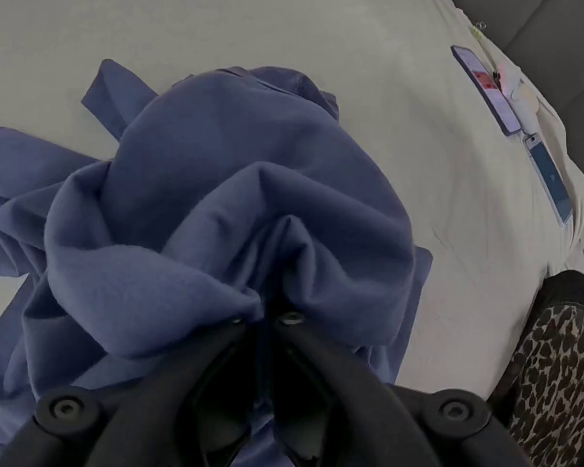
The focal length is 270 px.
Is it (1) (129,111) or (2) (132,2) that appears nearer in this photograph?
(1) (129,111)

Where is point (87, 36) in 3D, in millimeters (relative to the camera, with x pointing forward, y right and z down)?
(151, -186, -172)

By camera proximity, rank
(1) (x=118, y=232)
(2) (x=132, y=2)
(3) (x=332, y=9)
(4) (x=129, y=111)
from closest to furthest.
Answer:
(1) (x=118, y=232) → (4) (x=129, y=111) → (2) (x=132, y=2) → (3) (x=332, y=9)

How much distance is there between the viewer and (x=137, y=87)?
13.6cm

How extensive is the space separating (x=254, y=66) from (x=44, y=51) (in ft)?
0.672

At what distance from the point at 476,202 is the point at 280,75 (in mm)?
218

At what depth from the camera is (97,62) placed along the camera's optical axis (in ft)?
0.490

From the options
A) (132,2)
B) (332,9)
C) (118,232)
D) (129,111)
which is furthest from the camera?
(332,9)

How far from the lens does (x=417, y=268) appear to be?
0.620 ft

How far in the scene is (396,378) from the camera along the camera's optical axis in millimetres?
163

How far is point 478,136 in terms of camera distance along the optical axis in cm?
26.4

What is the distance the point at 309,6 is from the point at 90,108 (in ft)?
0.875

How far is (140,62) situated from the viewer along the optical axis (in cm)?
16.1

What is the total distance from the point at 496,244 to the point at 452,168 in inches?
3.57

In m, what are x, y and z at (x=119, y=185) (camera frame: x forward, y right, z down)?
(0.105, -0.078, -0.019)

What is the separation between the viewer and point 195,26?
0.187 meters

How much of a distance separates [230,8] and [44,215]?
0.845 ft

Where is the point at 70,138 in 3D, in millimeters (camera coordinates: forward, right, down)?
(133, -148, -57)

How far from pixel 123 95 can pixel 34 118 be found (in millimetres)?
83

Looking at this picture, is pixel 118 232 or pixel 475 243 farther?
pixel 475 243

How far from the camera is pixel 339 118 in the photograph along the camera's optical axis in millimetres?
202

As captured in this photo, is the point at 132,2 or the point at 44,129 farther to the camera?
the point at 132,2

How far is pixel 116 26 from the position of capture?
163mm
